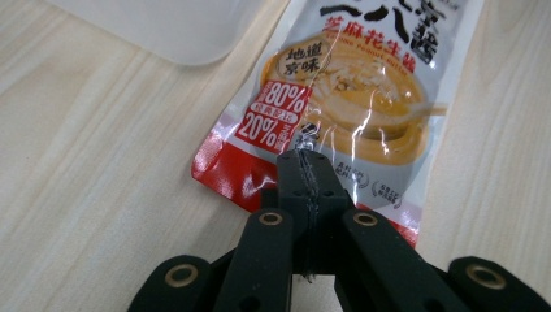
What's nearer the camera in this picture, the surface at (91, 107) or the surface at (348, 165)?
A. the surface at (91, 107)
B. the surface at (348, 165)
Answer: B
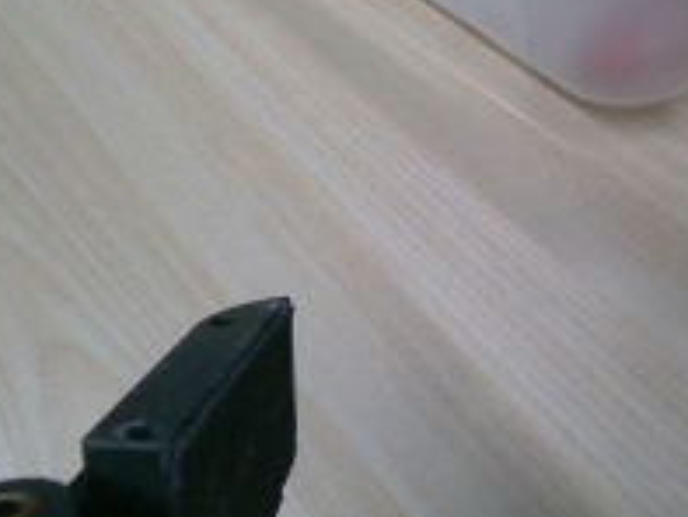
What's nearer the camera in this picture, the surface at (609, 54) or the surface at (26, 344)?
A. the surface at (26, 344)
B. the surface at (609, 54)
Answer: B
